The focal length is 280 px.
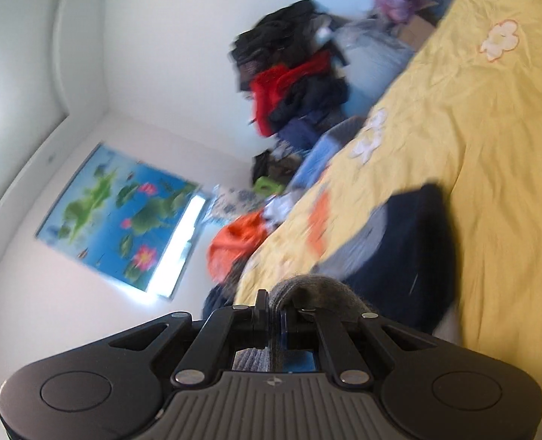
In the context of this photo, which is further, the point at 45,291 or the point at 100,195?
the point at 100,195

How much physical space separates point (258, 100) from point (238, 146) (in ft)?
4.462

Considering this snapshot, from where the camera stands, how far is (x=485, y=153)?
0.604ft

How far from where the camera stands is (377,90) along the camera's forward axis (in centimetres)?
136.9

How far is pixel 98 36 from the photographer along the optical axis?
6.239 ft

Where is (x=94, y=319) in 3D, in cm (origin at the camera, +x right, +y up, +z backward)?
(-146.4, -81.0, -187.3)

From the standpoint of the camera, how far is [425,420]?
0.037 m

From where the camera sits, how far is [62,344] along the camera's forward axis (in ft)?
5.460

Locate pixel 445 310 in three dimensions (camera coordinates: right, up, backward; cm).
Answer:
(12.6, -6.4, -16.6)

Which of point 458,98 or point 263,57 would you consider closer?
point 458,98

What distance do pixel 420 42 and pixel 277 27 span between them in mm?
905

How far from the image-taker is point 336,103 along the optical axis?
57.39 inches

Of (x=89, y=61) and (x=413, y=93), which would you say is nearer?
(x=413, y=93)

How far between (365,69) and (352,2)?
68.5 centimetres

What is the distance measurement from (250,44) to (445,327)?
1830 mm

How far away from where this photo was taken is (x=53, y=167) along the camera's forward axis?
2234 mm

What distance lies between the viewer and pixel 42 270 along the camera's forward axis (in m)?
1.853

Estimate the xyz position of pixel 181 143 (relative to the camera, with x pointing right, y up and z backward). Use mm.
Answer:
(-1000, 854, -2937)

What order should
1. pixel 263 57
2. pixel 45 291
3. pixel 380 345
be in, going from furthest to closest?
pixel 45 291 > pixel 263 57 > pixel 380 345

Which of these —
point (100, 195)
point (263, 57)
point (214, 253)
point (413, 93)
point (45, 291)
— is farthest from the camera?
point (100, 195)

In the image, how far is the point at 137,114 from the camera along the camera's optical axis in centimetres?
278.4

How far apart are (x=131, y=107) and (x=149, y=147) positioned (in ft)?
1.796

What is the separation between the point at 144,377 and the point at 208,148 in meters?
3.160
